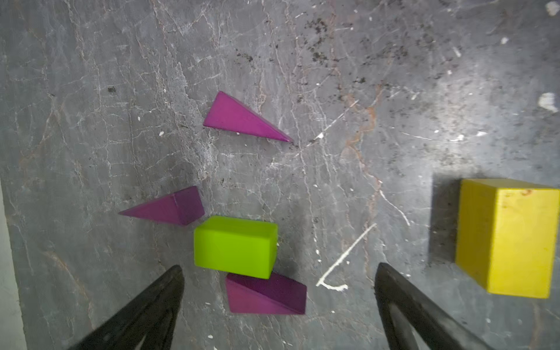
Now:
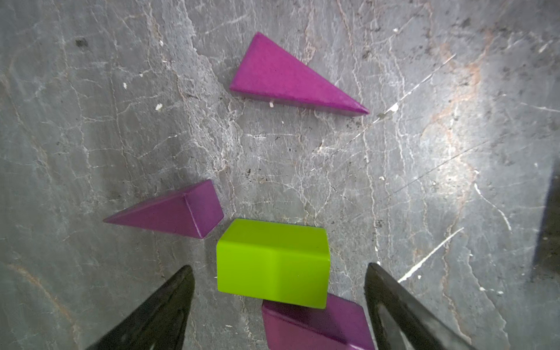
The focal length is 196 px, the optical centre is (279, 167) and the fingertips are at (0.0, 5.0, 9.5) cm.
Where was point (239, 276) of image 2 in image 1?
[209, 254]
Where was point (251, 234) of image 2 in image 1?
[220, 225]
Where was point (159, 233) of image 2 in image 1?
[157, 227]
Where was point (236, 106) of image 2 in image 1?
[214, 134]
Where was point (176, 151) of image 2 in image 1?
[172, 165]
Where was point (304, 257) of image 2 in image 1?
[252, 239]
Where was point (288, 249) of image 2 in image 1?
[242, 234]
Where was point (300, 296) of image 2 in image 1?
[251, 269]
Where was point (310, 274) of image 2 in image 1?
[257, 252]
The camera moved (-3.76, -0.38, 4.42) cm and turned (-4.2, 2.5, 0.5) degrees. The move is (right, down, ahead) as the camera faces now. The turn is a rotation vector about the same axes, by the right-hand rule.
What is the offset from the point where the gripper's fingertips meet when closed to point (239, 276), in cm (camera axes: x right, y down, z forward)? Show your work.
Same point in image 1: (209, 254)
Lens distortion: small
Corrected for the turn = (209, 254) rotated by (4.2, -2.5, -0.5) degrees = (202, 239)
Shift in x = 202 - 239 = -37 px
Pixels from centre = 202 - 279 = -77 px
Depth = (focal length · move right - pixels from centre · move ahead) / shift = (196 · (-3.76) - (-77) · 4.42) / (-37) = (-736.96 - (-340.34)) / (-37) = -396.62 / (-37) = 10.7 cm
Right of the camera ≈ -2.2 cm
Down from the camera ≈ 5.6 cm
Offset = (right, down, depth) - fingertips = (-2.2, 5.6, 10.7) - (0.0, 5.0, 9.5) = (-2.2, 0.6, 1.2) cm
Between the fingers? maybe
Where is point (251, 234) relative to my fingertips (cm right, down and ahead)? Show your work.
Same point in image 1: (220, 225)
Lens distortion: small
Corrected for the turn = (220, 225) rotated by (4.2, -2.5, -0.5) degrees = (212, 211)
Shift in x = 212 - 251 = -39 px
Pixels from centre = 212 - 279 = -67 px
Depth = (focal length · move right - pixels from centre · move ahead) / shift = (196 · (-3.76) - (-67) · 4.42) / (-39) = (-736.96 - (-296.14)) / (-39) = -440.82 / (-39) = 11.3 cm
Right of the camera ≈ -1.6 cm
Down from the camera ≈ 3.7 cm
Offset = (right, down, depth) - fingertips = (-1.6, 3.7, 11.3) - (0.0, 5.0, 9.5) = (-1.6, -1.3, 1.8) cm
Between the fingers? no
